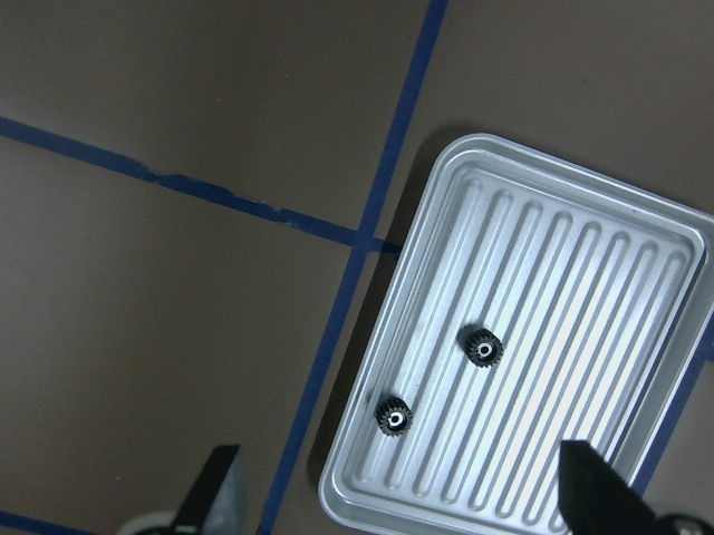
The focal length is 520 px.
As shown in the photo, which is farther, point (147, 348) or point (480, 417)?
point (480, 417)

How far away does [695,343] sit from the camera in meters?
0.334

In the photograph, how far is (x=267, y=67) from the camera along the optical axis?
28.8 cm

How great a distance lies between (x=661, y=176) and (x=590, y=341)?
0.111 meters

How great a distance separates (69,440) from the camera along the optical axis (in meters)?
0.321

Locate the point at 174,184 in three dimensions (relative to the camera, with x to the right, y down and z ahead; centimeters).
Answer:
(-10.8, -4.6, 29.6)

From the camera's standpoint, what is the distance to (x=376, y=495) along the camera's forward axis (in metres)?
0.340

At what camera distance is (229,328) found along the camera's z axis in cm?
31.4

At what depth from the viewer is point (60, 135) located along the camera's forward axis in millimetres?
287

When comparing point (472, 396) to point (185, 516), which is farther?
point (472, 396)

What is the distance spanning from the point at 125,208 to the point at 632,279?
12.26 inches

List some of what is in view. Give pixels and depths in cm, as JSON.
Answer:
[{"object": "tray", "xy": [581, 255], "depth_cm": 32.1}]

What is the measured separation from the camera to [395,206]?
308 mm

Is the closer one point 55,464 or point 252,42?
point 252,42

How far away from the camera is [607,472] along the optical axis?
124 millimetres

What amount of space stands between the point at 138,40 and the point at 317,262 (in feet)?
0.514

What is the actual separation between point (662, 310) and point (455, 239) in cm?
14.5

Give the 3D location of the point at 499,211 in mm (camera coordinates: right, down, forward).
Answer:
(82, -32, 312)
